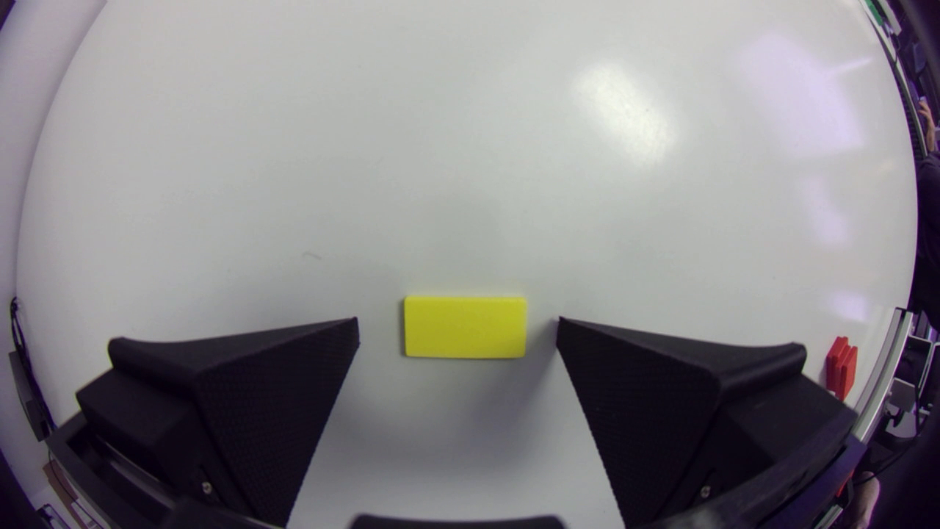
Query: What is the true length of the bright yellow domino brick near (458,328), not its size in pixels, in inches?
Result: I make the bright yellow domino brick near (458,328) about 1.7in.
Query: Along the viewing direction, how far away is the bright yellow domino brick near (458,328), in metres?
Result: Looks like 0.113m.
